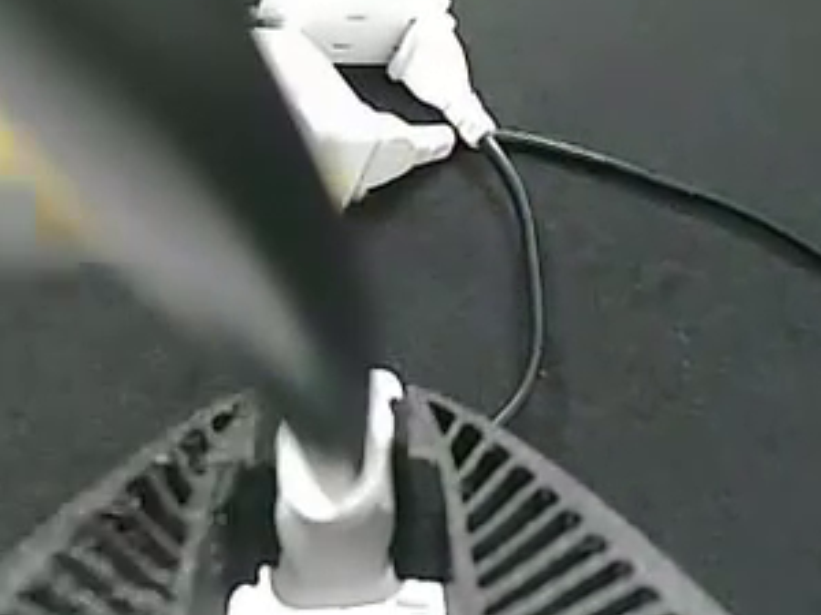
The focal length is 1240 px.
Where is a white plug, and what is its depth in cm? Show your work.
Position in the image: (332, 504)
Edge pixels: (278, 488), (393, 490)
Size in pixels = √((393 − 278)² + (490 − 488)²) = 115 px
Physical size ≈ 1.1 cm
Depth = focal length × physical size ÷ size in pixels = 1240 × 1.1 ÷ 115 = 11.9 cm
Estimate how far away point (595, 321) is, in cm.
32.4
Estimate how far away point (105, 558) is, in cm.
9.7
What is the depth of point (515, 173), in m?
0.35
